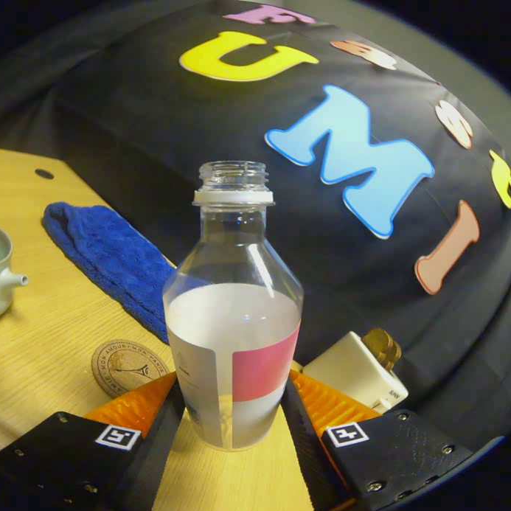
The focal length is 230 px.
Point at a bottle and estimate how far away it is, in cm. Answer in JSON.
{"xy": [233, 293], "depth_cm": 8.1}
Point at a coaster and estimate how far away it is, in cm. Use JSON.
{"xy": [122, 377], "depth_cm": 20.1}
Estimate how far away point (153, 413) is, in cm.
8.7
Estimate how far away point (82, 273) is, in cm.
29.8
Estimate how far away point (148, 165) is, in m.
0.47
